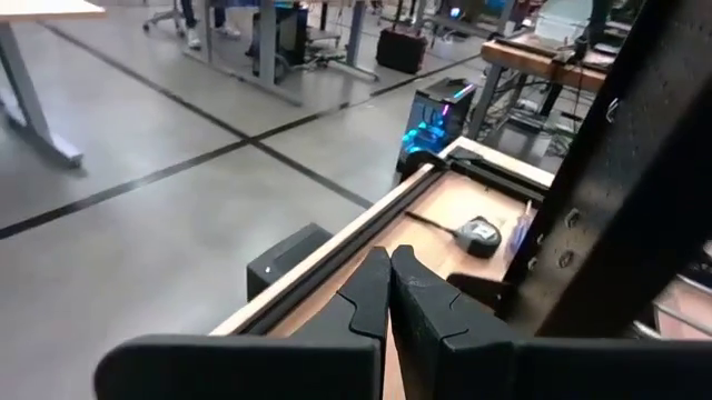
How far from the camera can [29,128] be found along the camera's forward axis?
203.4cm

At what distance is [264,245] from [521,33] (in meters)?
1.825

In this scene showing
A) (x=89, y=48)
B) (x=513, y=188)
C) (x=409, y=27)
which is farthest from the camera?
(x=409, y=27)

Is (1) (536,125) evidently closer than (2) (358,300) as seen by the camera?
No

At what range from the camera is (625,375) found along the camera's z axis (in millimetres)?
36

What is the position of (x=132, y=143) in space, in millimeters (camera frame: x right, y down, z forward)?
(-1390, -369, 2202)

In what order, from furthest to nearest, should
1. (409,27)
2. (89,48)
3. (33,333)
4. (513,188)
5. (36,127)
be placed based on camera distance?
(409,27) > (89,48) > (36,127) > (33,333) > (513,188)

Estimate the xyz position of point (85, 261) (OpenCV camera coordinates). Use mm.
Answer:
(-1110, 236, 1447)

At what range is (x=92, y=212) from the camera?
1677mm

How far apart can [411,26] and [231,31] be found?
2.349 metres

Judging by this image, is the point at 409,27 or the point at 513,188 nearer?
the point at 513,188

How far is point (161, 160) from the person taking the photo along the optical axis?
6.902 ft

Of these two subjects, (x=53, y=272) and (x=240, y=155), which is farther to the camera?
(x=240, y=155)

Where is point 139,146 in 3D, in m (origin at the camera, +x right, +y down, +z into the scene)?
(-1.341, -0.353, 2.190)

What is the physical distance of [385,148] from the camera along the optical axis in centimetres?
265.2

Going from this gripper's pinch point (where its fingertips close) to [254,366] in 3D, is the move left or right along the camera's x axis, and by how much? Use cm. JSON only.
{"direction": "left", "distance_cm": 2.0}

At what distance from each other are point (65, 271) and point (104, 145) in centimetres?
104.4

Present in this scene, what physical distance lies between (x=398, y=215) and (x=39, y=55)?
3.982 meters

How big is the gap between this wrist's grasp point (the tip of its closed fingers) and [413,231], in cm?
46.0

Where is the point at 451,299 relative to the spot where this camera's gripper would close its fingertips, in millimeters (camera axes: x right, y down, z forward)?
(8, 0, -38)

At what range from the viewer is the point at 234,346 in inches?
1.38

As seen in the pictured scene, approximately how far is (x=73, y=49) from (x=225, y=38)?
4.447 feet

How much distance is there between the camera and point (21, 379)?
106.2cm

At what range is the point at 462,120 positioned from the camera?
7.657ft

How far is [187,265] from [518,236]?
4.493 feet

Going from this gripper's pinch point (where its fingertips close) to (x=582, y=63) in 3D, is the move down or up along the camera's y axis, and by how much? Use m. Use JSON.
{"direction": "up", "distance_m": 0.695}

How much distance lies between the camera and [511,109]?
297.0cm
